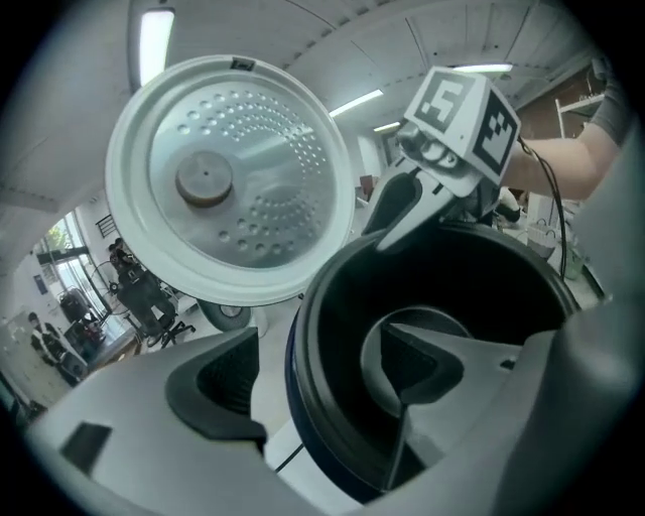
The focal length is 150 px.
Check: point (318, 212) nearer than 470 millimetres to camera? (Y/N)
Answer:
Y
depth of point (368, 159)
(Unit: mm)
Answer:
4617 millimetres
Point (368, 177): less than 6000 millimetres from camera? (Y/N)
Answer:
Y
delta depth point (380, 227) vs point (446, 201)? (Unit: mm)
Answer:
79 millimetres
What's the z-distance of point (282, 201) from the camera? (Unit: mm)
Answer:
155 millimetres
